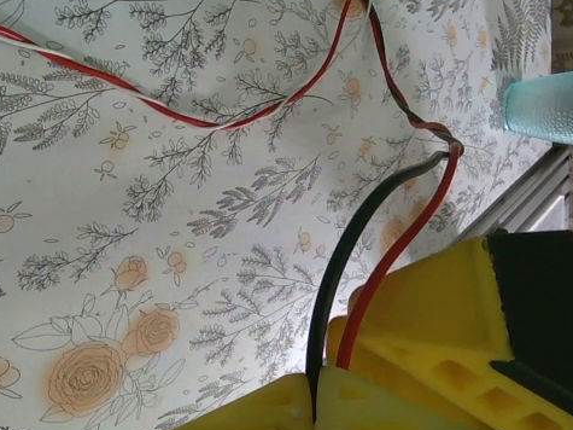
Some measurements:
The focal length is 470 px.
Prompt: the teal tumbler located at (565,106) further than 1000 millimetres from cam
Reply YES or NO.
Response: NO.

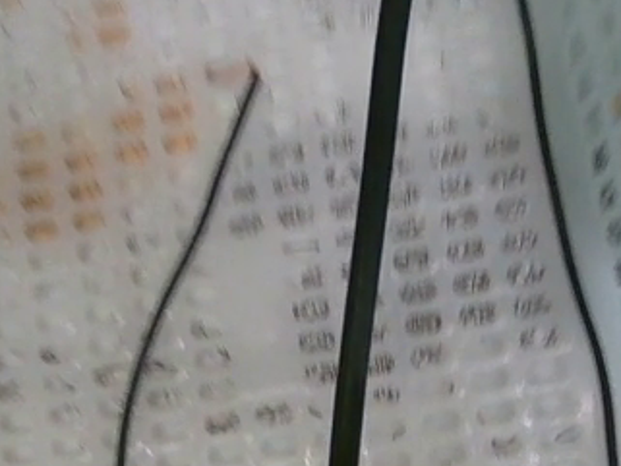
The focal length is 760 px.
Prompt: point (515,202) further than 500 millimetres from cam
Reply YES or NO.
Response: NO.

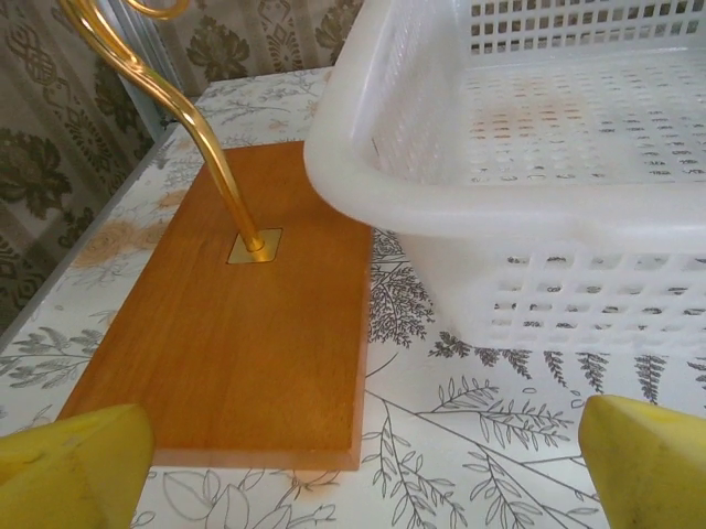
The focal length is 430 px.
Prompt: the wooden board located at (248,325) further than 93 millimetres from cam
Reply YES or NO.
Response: YES.

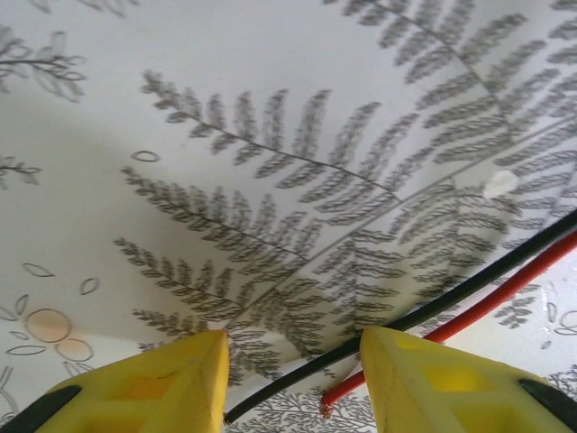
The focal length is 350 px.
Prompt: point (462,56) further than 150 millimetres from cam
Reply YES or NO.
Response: NO.

